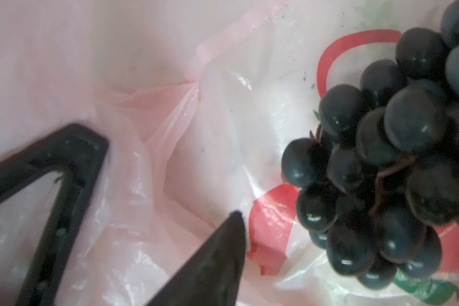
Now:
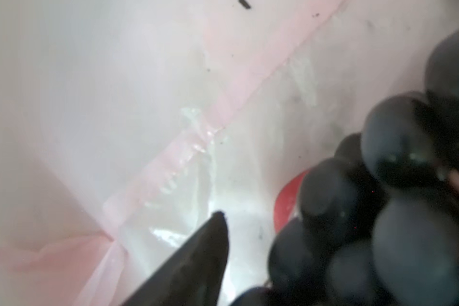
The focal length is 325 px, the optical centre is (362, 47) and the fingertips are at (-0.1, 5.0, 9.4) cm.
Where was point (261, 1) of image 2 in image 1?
out of view
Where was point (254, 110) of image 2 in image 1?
out of view
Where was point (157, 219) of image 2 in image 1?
[233, 64]
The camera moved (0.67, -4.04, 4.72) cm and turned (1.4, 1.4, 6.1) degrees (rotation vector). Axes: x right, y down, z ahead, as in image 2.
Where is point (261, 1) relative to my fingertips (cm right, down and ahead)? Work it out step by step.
Same point in image 1: out of view, so can't triangulate
Depth ≈ 11.3 cm
Right of the camera = (x − centre x) × depth / focal length = (261 − 362) × 11.3 / 325 = -3.5 cm
Down from the camera = (y − centre y) × depth / focal length = (1 − 47) × 11.3 / 325 = -1.6 cm
From the fingertips = (right, down, depth) − fingertips = (-3.5, -1.6, 11.3) − (-0.1, 5.0, 9.4) = (-3.4, -6.6, 1.9) cm
Between the fingers? no
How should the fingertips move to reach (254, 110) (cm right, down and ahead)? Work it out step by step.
Same point in image 1: out of view, so can't triangulate
Depth ≈ 11.7 cm
Right of the camera ≈ -3.9 cm
Down from the camera ≈ 2.1 cm
From the fingertips = (right, down, depth) − fingertips = (-3.9, 2.1, 11.7) − (-0.1, 5.0, 9.4) = (-3.8, -2.9, 2.3) cm
Between the fingers? no
